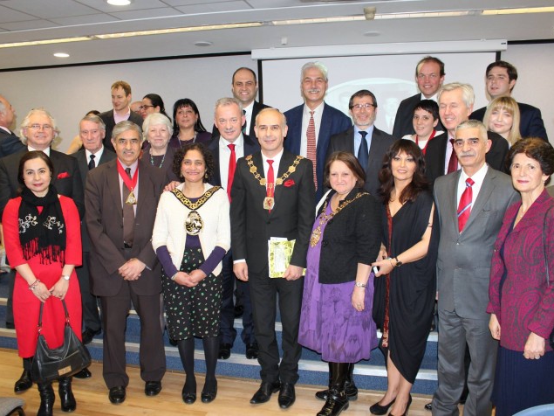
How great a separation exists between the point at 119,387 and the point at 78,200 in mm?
1367

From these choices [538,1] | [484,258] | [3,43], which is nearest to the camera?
[484,258]

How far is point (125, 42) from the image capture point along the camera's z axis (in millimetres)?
6298

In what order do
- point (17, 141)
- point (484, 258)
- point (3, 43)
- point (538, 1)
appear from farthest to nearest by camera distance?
point (3, 43)
point (538, 1)
point (17, 141)
point (484, 258)

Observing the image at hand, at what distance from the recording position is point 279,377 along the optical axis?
10.3ft

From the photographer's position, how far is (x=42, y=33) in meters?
5.69

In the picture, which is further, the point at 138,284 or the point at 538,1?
the point at 538,1

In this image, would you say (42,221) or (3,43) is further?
(3,43)

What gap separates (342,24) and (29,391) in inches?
190

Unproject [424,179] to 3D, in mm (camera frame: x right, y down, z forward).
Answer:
(836, -161, 2649)

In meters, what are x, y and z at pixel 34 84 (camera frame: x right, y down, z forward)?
(-4.44, -2.26, 8.41)

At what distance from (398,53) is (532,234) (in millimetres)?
5195

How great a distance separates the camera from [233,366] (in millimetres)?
3557

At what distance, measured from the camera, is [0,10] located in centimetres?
467

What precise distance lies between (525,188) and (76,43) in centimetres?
605

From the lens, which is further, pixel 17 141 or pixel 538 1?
pixel 538 1

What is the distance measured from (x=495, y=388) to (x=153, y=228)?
7.09ft

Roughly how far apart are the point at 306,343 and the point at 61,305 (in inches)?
61.9

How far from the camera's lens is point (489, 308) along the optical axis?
234cm

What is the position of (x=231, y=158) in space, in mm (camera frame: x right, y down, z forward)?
(-325, -353, 3317)

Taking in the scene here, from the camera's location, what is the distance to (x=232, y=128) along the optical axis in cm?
320

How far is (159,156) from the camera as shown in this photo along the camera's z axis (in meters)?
3.53

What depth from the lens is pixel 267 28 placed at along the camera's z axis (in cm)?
558
